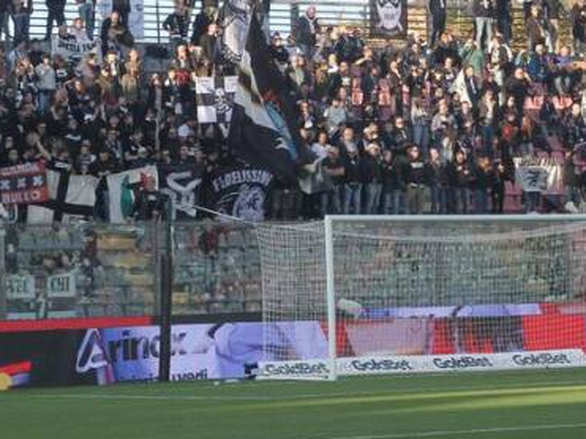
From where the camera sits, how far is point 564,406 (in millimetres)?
22172

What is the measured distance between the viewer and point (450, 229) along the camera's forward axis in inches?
1451

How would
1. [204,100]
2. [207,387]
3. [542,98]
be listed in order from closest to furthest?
[207,387] < [204,100] < [542,98]

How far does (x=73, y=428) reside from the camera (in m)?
20.9

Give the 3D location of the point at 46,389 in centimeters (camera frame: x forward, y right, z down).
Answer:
(3208, -370, 255)

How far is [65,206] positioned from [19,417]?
1375 centimetres

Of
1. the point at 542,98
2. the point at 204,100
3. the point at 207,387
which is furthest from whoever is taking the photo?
the point at 542,98

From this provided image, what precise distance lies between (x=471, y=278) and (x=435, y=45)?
1304 cm

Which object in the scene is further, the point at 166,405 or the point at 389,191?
the point at 389,191

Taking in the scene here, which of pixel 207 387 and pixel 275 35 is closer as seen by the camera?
pixel 207 387

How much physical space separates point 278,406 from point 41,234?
407 inches

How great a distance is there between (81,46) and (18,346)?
12.4 m

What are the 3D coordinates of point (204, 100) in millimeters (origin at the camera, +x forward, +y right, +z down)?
(39907, -1656, -2232)

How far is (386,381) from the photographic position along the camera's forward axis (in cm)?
3103

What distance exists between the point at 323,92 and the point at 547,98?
617 cm

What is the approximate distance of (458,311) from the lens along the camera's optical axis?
35.2 metres

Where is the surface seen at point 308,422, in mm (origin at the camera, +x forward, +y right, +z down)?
(20816, 153, 1971)

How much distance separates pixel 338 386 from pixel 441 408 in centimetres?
735

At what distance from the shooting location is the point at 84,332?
32.9 metres

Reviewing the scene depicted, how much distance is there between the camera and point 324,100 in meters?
42.9

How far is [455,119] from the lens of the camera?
44.0 metres

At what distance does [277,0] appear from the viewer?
51.1 meters
